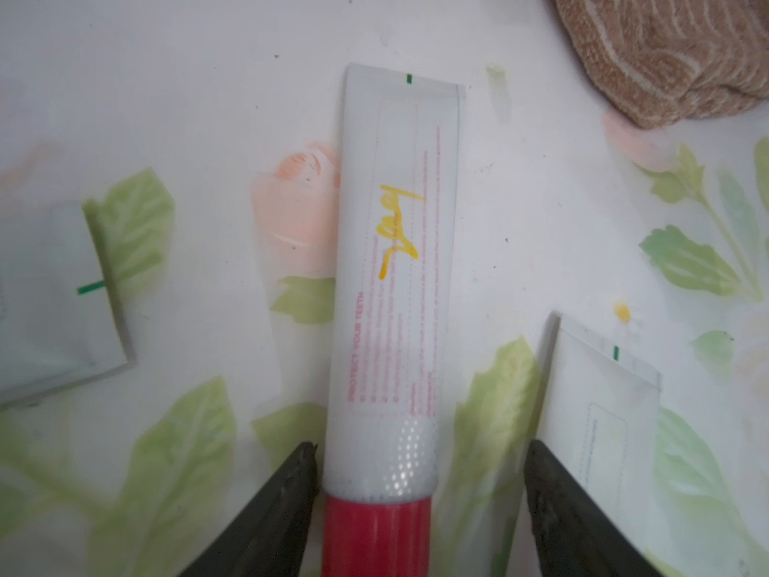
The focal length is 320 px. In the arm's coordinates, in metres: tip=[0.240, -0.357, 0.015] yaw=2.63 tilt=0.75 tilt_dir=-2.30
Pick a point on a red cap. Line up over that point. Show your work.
Red cap: pixel (378, 537)
Spot straight below the gripper: (427, 464)
Offset right in the image ≈ -0.014 m
Offset up in the image ≈ -0.012 m
Image right, in the arm's axes = (cos(yaw), sin(yaw)) = (cos(2.63), sin(2.63)) = (-0.872, 0.490)
Image up, in the arm's axes = (-sin(yaw), cos(yaw)) = (-0.490, -0.872)
Move = offset right * image right + offset up * image up = -0.014 * (-0.872, 0.490) + (-0.012) * (-0.490, -0.872) = (0.018, 0.004) m
Target = tip + move = (0.240, -0.357) + (0.018, 0.004) = (0.258, -0.353) m
Length of the move = sqrt(0.018^2 + 0.004^2) = 0.018 m
Lined up before moving (within 0.02 m)? 0.018 < 0.02, so yes
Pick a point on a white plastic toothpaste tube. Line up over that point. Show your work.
White plastic toothpaste tube: pixel (403, 111)
Spot straight below the gripper: (427, 464)
Offset right in the image ≈ -0.008 m
Offset up in the image ≈ 0.112 m
Image right, in the arm's axes = (cos(yaw), sin(yaw)) = (cos(2.63), sin(2.63)) = (-0.872, 0.490)
Image up, in the arm's axes = (-sin(yaw), cos(yaw)) = (-0.490, -0.872)
Move = offset right * image right + offset up * image up = -0.008 * (-0.872, 0.490) + 0.112 * (-0.490, -0.872) = (-0.048, -0.102) m
Target = tip + move = (0.240, -0.357) + (-0.048, -0.102) = (0.192, -0.459) m
Length of the move = sqrt((-0.048)^2 + (-0.102)^2) = 0.113 m
Lined up before moving (within 0.02 m)? 0.113 >= 0.02, so no
